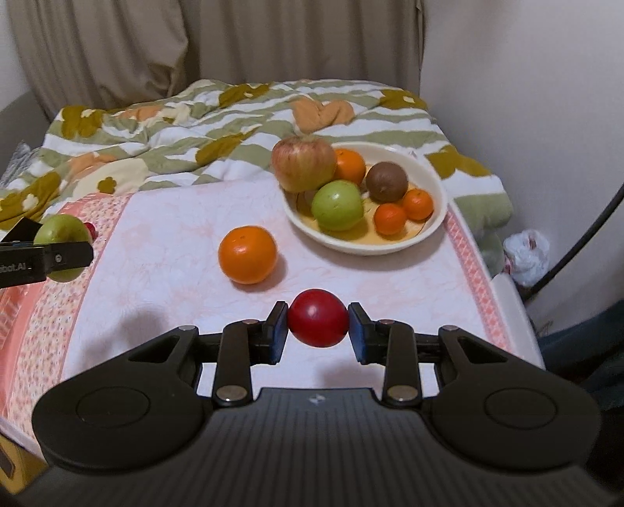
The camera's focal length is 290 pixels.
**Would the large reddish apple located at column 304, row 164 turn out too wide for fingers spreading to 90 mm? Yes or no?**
No

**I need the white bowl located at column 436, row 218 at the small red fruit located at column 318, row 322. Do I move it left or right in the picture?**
left

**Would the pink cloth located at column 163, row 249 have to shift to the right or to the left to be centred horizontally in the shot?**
right

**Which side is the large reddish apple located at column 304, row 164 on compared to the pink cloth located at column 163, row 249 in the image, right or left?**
right

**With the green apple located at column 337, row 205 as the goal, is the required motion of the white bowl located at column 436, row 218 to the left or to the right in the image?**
left

